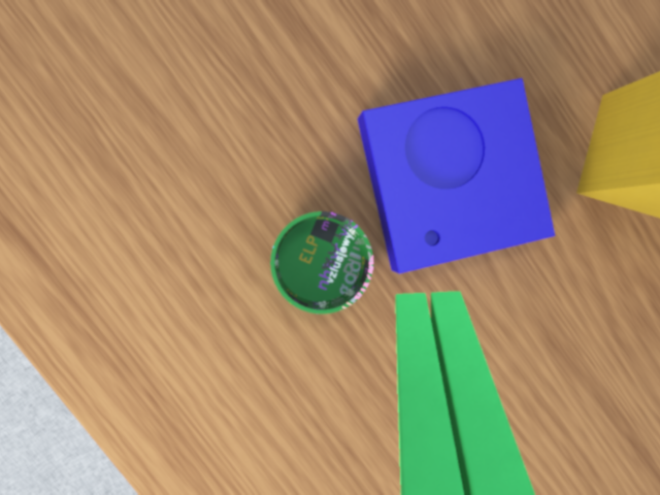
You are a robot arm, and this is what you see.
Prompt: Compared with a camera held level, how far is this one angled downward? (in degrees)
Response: 86

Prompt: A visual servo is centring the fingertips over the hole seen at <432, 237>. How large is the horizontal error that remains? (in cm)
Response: 5.2

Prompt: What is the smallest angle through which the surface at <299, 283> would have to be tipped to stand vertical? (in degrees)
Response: 90

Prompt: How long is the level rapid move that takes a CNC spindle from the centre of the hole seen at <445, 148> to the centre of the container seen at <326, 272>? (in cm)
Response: 8.5

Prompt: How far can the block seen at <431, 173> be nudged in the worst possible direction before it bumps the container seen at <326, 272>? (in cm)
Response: 1.1

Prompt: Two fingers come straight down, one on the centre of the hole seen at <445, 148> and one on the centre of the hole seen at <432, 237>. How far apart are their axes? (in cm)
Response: 4.6

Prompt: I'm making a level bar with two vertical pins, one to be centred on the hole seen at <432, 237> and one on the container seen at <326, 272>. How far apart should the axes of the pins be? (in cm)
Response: 5.7

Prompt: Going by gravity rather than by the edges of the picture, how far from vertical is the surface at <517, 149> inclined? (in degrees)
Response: 90

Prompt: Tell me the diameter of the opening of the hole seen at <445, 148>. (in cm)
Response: 4.2

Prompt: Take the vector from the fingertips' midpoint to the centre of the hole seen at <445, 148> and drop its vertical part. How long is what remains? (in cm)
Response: 8.3

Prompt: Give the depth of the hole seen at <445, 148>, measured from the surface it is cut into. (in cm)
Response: 0.4

